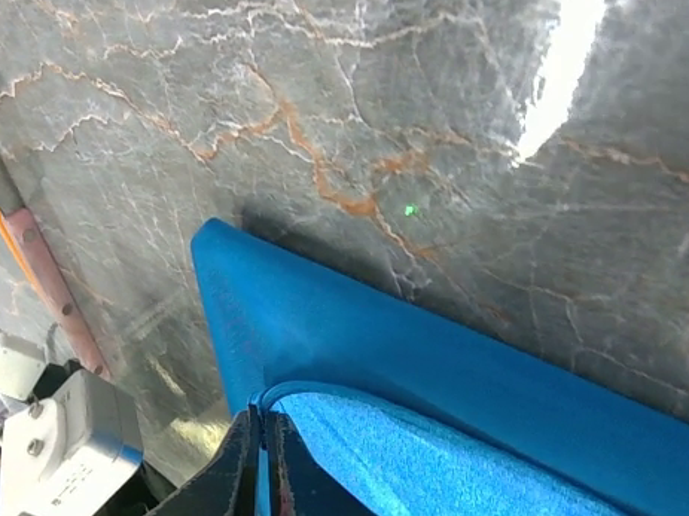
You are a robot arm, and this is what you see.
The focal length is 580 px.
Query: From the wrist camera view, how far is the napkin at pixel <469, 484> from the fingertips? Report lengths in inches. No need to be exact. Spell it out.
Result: Two inches
